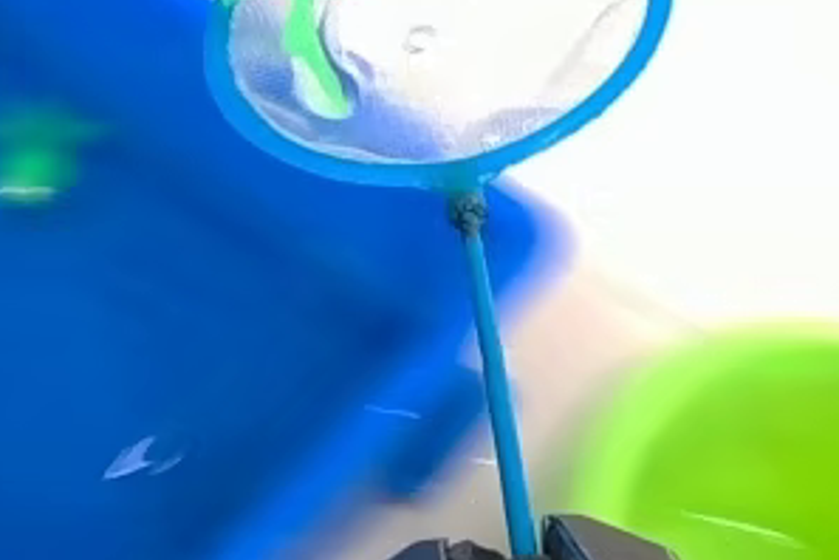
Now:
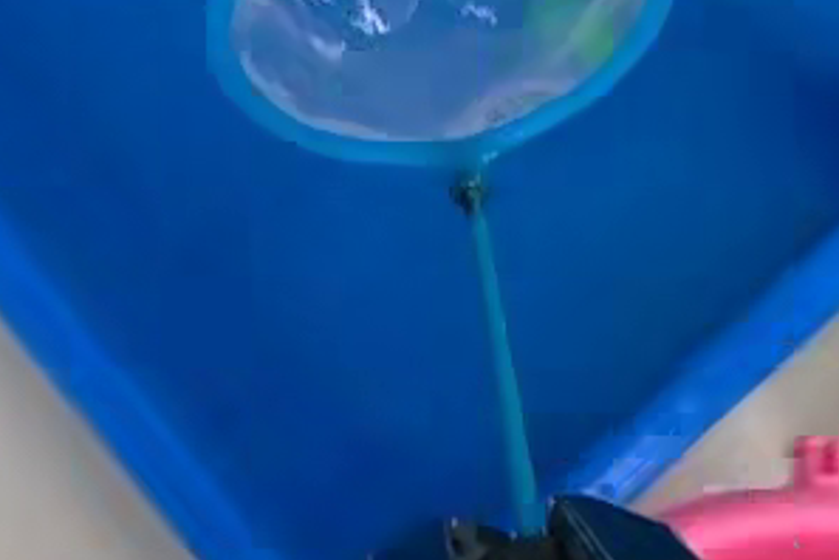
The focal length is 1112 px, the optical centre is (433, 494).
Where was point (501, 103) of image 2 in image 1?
moved
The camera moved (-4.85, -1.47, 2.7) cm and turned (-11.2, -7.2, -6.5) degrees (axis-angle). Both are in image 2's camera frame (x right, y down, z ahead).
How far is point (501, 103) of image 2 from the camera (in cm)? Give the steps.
Match in image 1: it moved, so can't triangulate
Depth by eye ≈ 19.0 cm
